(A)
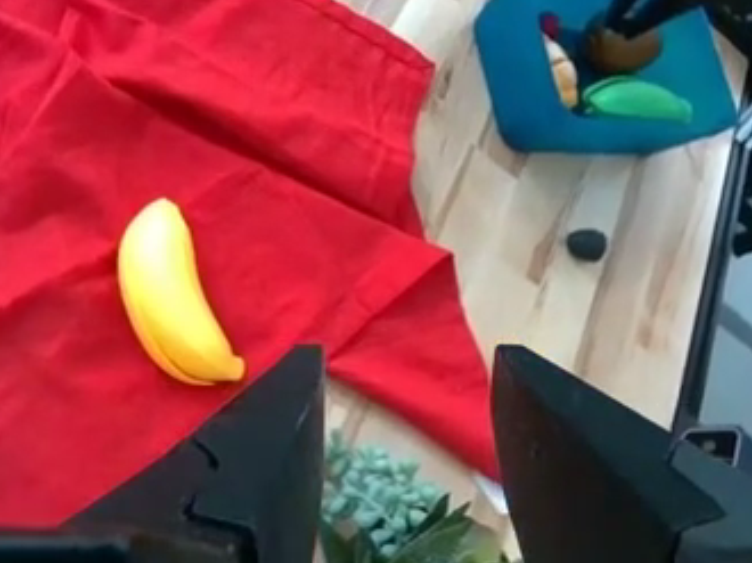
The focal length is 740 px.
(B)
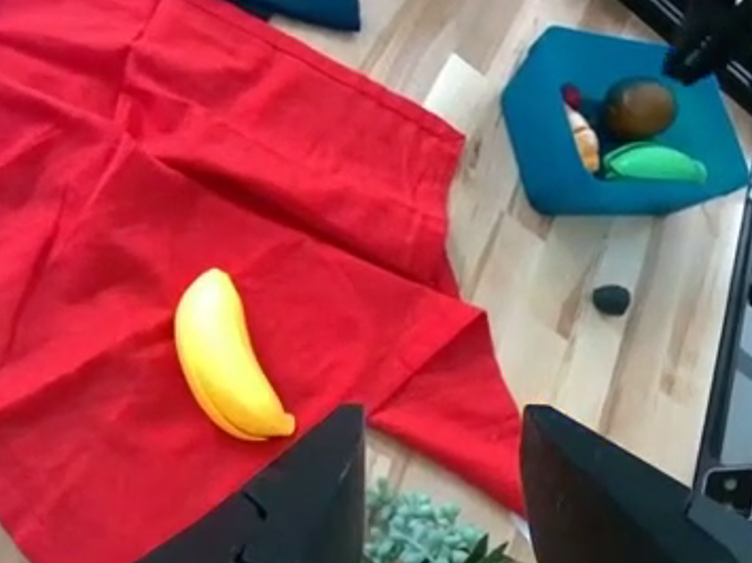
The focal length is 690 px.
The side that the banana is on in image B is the left.
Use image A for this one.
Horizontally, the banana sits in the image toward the left.
